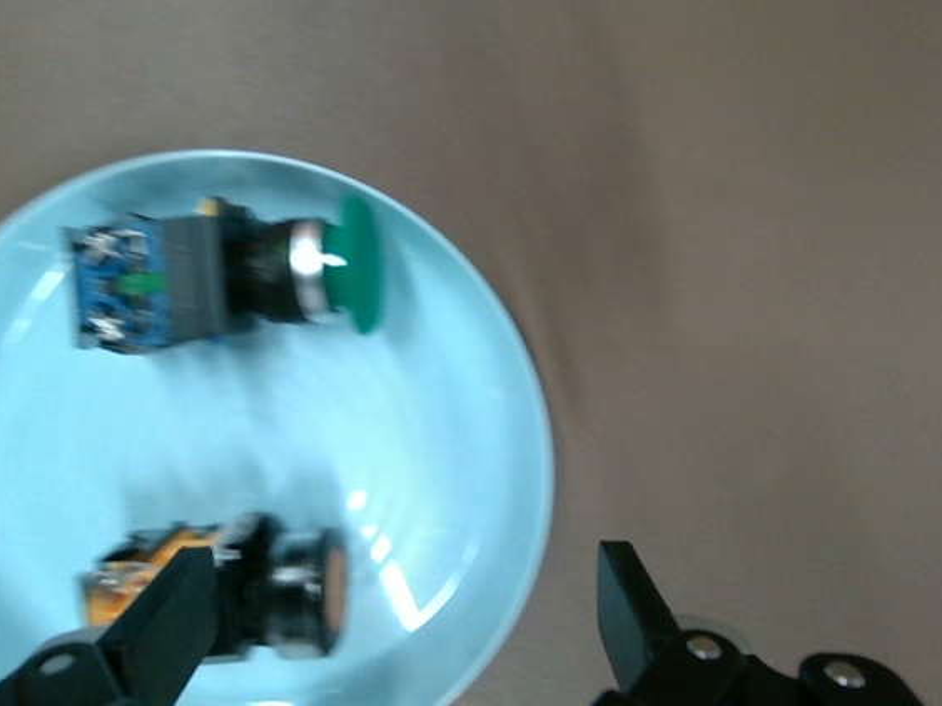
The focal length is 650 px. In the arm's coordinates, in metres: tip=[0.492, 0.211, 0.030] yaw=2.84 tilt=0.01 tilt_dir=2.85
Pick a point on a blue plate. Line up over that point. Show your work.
Blue plate: at (403, 438)
Spot straight below the gripper: (417, 502)
Gap right in the image ≈ -0.003 m
Gap up in the image ≈ 0.020 m
Image right, in the arm's axes = (cos(yaw), sin(yaw)) = (cos(2.84), sin(2.84)) = (-0.955, 0.297)
Image up, in the arm's axes = (-sin(yaw), cos(yaw)) = (-0.297, -0.955)
Move = gap right · image right + gap up · image up = -0.003 · (-0.955, 0.297) + 0.020 · (-0.297, -0.955) = (-0.003, -0.020) m
Goal = tip + move = (0.492, 0.211) + (-0.003, -0.020) = (0.489, 0.191) m
Length of the move = √((-0.003)² + (-0.020)²) = 0.02022 m
Lined up before moving (within 0.02 m)? 0.02022 ≥ 0.02, so no
